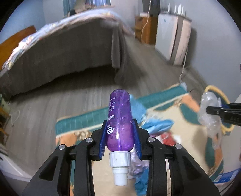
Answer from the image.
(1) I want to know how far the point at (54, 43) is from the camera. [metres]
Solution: 0.429
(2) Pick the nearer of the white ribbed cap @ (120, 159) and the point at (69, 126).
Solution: white ribbed cap @ (120, 159)
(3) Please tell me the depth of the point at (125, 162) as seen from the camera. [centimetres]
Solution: 7.2
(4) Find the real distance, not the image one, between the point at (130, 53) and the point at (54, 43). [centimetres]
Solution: 87.6
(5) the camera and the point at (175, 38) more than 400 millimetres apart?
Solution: yes
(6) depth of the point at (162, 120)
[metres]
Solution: 0.214
